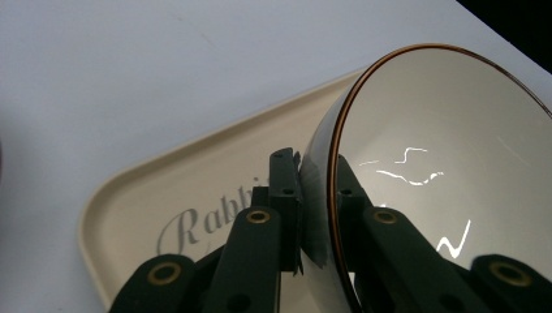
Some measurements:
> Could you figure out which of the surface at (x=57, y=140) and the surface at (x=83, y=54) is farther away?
The surface at (x=83, y=54) is the farther one.
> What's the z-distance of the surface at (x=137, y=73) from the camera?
It's about 0.218 metres away.
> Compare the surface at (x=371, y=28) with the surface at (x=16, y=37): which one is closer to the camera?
Should be the surface at (x=16, y=37).
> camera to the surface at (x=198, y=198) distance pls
0.180 metres from the camera.
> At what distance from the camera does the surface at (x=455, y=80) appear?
Somewhere near 0.096 metres.
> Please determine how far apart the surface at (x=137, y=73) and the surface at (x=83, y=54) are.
Roughly 0.041 metres.
